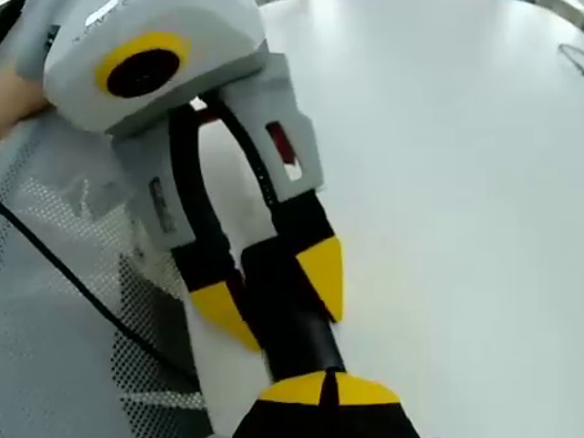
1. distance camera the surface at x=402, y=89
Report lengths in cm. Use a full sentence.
The distance from the camera to the surface at x=402, y=89 is 22.4 centimetres.
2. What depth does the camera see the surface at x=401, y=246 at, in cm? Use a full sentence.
Along the camera's viewing axis, the surface at x=401, y=246 is 15.2 centimetres out.
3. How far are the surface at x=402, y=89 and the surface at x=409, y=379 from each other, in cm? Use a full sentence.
The 3D distance between the surface at x=402, y=89 and the surface at x=409, y=379 comes to 24.0 centimetres.
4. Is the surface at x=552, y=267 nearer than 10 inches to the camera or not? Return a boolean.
True
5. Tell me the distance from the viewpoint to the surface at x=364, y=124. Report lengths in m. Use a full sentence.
In camera coordinates, the surface at x=364, y=124 has a depth of 0.208 metres.
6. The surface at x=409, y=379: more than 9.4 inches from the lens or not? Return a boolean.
False
